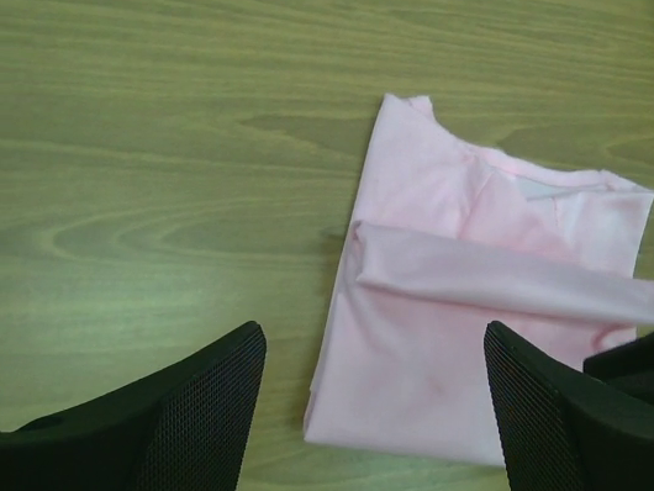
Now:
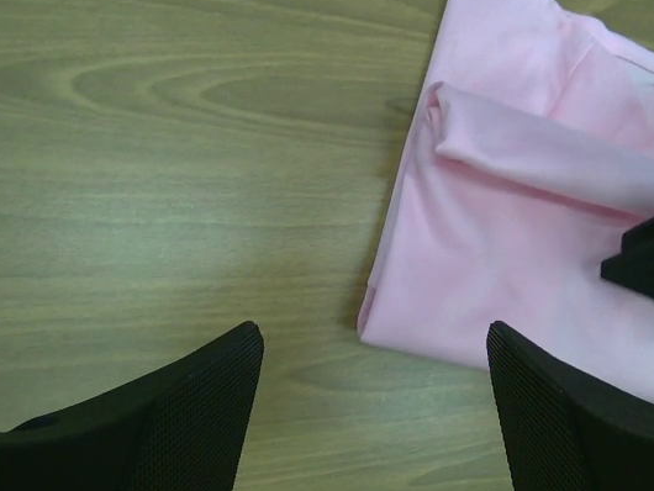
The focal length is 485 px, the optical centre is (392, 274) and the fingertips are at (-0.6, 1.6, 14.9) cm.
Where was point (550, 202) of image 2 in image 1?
[466, 310]
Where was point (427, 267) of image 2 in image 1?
[360, 372]
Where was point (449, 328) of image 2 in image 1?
[383, 423]
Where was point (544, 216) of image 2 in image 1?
[461, 323]
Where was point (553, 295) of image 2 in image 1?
[474, 387]
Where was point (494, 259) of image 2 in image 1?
[418, 363]
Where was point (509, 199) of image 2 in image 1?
[428, 310]
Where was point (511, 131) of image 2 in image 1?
[422, 257]
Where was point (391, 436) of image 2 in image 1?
out of view
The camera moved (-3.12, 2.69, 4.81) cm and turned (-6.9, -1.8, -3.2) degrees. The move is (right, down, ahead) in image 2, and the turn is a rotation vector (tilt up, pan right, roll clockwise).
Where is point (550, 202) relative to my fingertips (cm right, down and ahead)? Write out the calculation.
Match in image 1: (466, 310)
Lens distortion: small
Corrected for the turn = (466, 310) rotated by (6.9, 1.8, 3.2) degrees = (481, 256)
Parallax in x = 481 - 550 = -69 px
Pixels from centre = 481 - 392 = 89 px
Depth = (focal length * move right - pixels from centre * move ahead) / parallax = (485 * (-3.12) - 89 * 4.81) / (-69) = (-1513.2 - 428.09) / (-69) = -1941.29 / (-69) = 28.1 cm
Right of the camera = (x - centre x) * depth / focal length = (550 - 392) * 28.1 / 485 = 9.2 cm
Down from the camera = (y - centre y) * depth / focal length = (202 - 274) * 28.1 / 485 = -4.2 cm
Offset = (right, down, depth) - fingertips = (9.2, -4.2, 28.1) - (-0.6, 1.6, 14.9) = (9.8, -5.8, 13.2) cm
Is that point where the fingertips would close? no
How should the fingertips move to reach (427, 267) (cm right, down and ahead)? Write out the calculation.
Match in image 1: (360, 372)
Lens distortion: small
Corrected for the turn = (360, 372) rotated by (6.9, 1.8, 3.2) degrees = (372, 311)
Parallax in x = 372 - 427 = -55 px
Pixels from centre = 372 - 392 = -20 px
Depth = (focal length * move right - pixels from centre * move ahead) / parallax = (485 * (-3.12) - (-20) * 4.81) / (-55) = (-1513.2 - (-96.2)) / (-55) = -1417 / (-55) = 25.8 cm
Right of the camera = (x - centre x) * depth / focal length = (427 - 392) * 25.8 / 485 = 1.9 cm
Down from the camera = (y - centre y) * depth / focal length = (267 - 274) * 25.8 / 485 = -0.4 cm
Offset = (right, down, depth) - fingertips = (1.9, -0.4, 25.8) - (-0.6, 1.6, 14.9) = (2.5, -2.0, 10.9) cm
Is that point where the fingertips would close? no
